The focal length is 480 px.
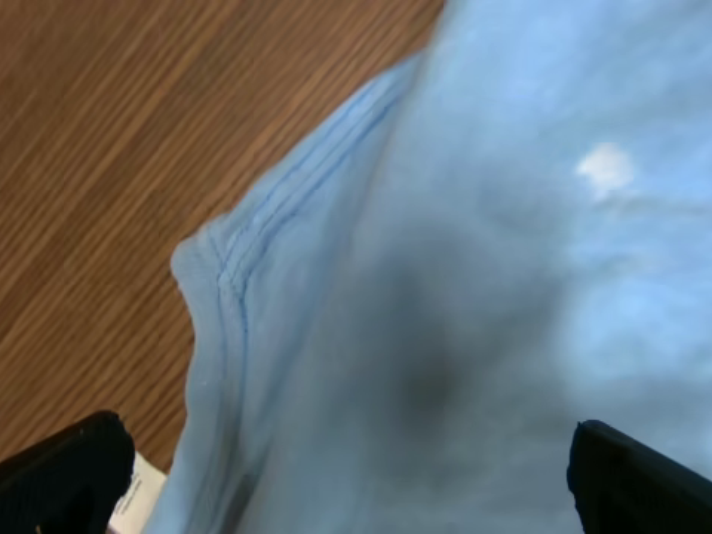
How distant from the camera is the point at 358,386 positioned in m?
0.150

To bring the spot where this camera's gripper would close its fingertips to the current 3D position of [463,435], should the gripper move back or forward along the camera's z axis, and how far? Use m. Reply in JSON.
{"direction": "forward", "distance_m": 0.048}

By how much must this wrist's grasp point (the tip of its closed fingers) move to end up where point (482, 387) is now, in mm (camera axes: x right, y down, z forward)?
(40, 2, 47)

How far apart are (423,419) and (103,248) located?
0.125m

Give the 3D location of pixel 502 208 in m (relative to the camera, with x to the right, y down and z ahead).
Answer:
(0.044, -0.018, 0.145)

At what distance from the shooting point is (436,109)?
0.150 meters

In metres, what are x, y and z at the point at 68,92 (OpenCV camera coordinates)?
(-0.108, -0.065, 0.178)

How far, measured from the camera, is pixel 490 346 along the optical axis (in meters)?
0.143

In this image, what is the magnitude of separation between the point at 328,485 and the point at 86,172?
139 millimetres

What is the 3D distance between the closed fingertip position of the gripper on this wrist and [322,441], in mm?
60

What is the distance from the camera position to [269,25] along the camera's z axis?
0.164 metres

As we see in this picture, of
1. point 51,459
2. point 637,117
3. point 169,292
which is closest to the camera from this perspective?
point 51,459

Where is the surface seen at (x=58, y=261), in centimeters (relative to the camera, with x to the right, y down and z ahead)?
(-10.9, -0.2, 17.4)

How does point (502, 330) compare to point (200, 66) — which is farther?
point (200, 66)

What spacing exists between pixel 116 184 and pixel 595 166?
159mm

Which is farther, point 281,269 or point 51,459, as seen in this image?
point 281,269

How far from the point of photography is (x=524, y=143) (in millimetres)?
145

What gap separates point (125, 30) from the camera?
0.574 feet

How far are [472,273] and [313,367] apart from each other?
0.057 meters

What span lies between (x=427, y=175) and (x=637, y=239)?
0.204ft

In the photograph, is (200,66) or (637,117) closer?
(637,117)

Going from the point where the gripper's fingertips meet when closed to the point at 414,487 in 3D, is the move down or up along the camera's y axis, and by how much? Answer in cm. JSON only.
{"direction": "down", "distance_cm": 3.2}

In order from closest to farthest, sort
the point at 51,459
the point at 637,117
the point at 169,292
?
the point at 51,459 → the point at 637,117 → the point at 169,292

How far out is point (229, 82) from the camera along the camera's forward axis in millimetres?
165

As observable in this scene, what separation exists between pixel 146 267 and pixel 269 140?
6.2cm

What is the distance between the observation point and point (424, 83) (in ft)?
0.497

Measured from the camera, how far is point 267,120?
16.2 cm
